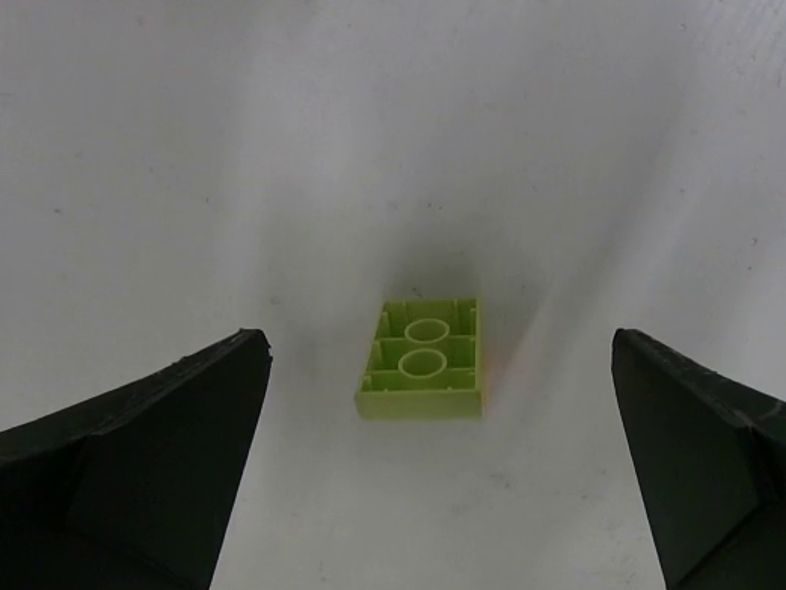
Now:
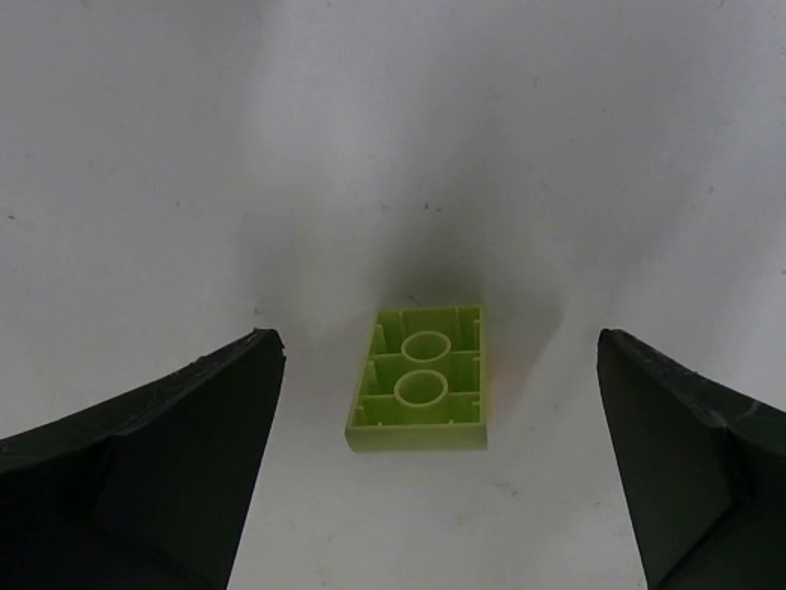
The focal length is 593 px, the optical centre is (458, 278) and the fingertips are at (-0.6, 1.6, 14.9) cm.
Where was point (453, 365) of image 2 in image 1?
[451, 346]
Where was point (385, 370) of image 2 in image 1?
[389, 351]
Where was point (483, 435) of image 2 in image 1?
[478, 404]
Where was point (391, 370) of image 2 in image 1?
[395, 351]
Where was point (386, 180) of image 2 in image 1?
[394, 180]
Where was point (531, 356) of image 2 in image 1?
[523, 345]
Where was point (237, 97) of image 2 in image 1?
[264, 105]
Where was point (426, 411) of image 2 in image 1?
[427, 381]
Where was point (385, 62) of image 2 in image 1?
[396, 76]
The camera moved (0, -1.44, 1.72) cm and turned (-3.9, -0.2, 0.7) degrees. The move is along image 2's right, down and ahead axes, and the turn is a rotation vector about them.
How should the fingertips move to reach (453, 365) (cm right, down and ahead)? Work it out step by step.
Match in image 1: (451, 346)
Lens distortion: small
Without the rotation = (451, 346) rotated by (3.9, 0.2, -0.7) degrees = (454, 305)
Parallax in y = 305 - 365 = -60 px
Pixels from centre = 305 - 278 = 27 px
Depth = (focal length * move down - pixels from centre * move ahead) / parallax = (593 * (-1.44) - 27 * 1.72) / (-60) = (-853.92 - 46.44) / (-60) = -900.36 / (-60) = 15.0 cm
Right of the camera = (x - centre x) * depth / focal length = (453 - 458) * 15.0 / 593 = -0.1 cm
Down from the camera = (y - centre y) * depth / focal length = (365 - 278) * 15.0 / 593 = 2.2 cm
Offset = (right, down, depth) - fingertips = (-0.1, 2.2, 15.0) - (-0.6, 1.6, 14.9) = (0.5, 0.6, 0.1) cm
Between the fingers? yes
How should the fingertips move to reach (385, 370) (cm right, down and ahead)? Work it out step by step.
Match in image 1: (389, 351)
Lens distortion: small
Without the rotation = (389, 351) rotated by (3.9, 0.2, -0.7) degrees = (392, 311)
Parallax in y = 311 - 370 = -59 px
Pixels from centre = 311 - 278 = 33 px
Depth = (focal length * move down - pixels from centre * move ahead) / parallax = (593 * (-1.44) - 33 * 1.72) / (-59) = (-853.92 - 56.76) / (-59) = -910.68 / (-59) = 15.4 cm
Right of the camera = (x - centre x) * depth / focal length = (385 - 458) * 15.4 / 593 = -1.9 cm
Down from the camera = (y - centre y) * depth / focal length = (370 - 278) * 15.4 / 593 = 2.4 cm
Offset = (right, down, depth) - fingertips = (-1.9, 2.4, 15.4) - (-0.6, 1.6, 14.9) = (-1.3, 0.8, 0.5) cm
Between the fingers? yes
